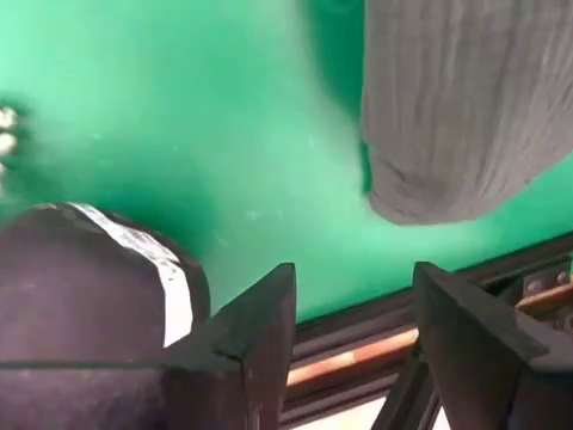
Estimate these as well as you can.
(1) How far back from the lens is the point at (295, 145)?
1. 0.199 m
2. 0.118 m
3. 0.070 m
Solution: 1
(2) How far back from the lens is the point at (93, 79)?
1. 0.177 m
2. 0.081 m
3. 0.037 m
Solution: 1
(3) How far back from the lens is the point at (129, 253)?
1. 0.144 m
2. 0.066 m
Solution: 1
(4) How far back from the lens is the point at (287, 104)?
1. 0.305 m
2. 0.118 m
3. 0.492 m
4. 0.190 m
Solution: 4
